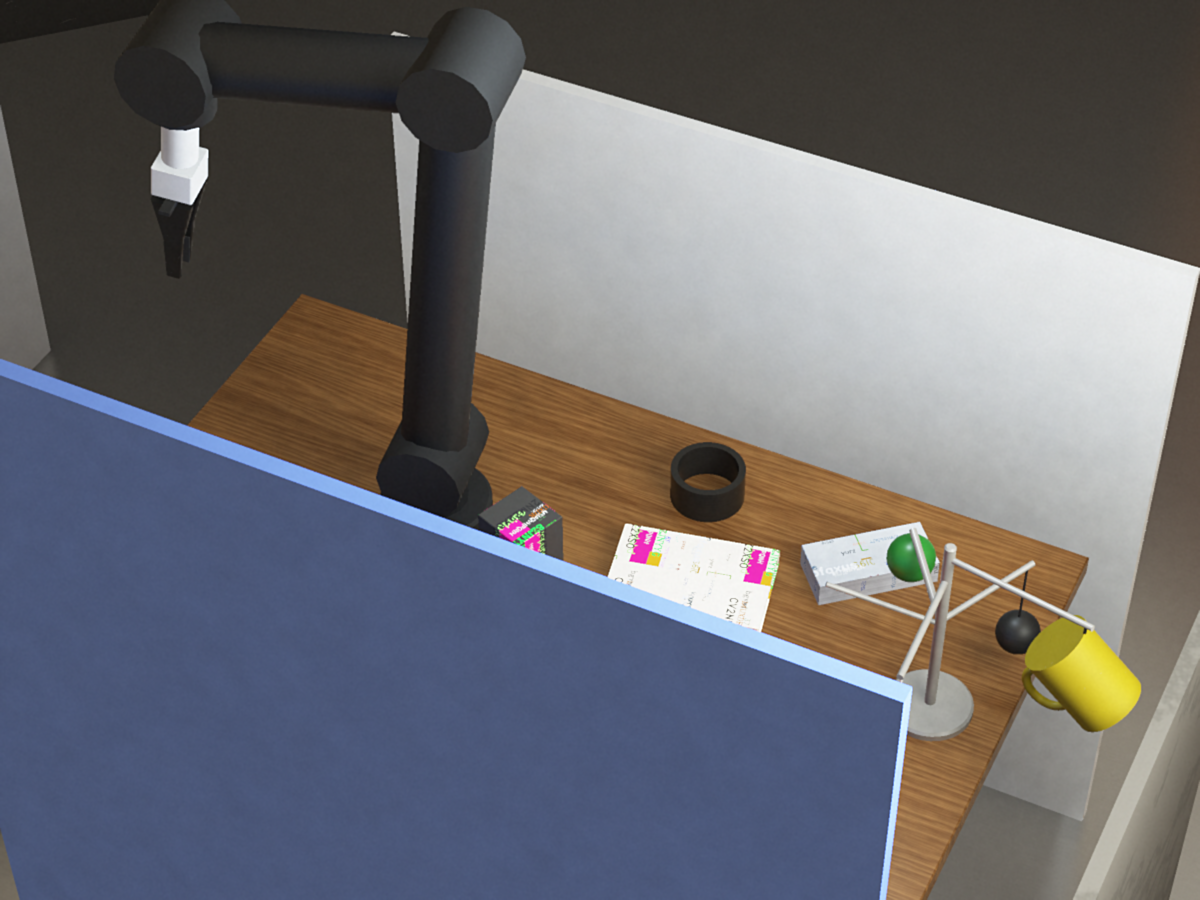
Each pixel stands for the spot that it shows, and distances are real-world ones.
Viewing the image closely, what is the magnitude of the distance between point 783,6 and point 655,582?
8.602ft

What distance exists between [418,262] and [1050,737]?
1440mm

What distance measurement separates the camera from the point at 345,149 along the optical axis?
509.7cm

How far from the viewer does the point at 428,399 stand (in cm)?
299.9

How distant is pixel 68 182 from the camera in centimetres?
502.5

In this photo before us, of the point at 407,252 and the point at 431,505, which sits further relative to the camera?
the point at 407,252

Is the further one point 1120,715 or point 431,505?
point 431,505

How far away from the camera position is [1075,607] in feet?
11.872

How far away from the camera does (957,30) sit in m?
5.378

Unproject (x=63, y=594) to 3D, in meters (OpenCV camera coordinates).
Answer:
(-0.581, 0.156, 2.791)

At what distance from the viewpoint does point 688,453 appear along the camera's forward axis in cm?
320.7

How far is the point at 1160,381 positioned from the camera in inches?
129.25

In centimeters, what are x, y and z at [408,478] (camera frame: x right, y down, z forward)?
(-22.9, 3.4, 307.7)

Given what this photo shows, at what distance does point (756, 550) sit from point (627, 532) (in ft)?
0.521

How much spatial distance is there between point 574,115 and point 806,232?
1.147ft

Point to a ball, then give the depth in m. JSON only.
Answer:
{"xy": [1016, 631], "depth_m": 2.940}

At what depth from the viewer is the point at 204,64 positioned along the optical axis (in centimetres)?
274.5

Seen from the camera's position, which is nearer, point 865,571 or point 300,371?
point 865,571

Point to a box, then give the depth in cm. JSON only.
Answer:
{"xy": [855, 564], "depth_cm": 308.6}
